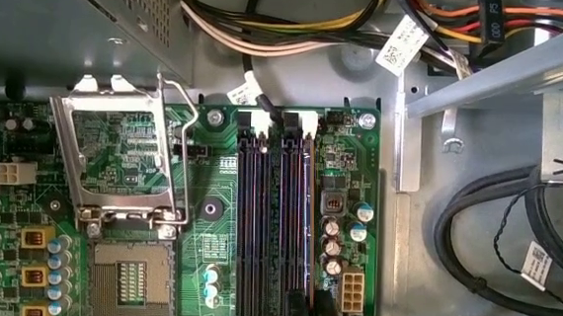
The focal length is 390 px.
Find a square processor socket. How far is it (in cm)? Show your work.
Pixel: (131, 273)
Edge pixels: (91, 284), (173, 284)
Span in the image = 173 - 91 = 82 px
True span ~ 3.9 cm
Depth = focal length * true span / span in the image = 390 * 3.9 / 82 = 18.5 cm
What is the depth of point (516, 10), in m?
0.165
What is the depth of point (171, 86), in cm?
17.3
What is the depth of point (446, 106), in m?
0.149
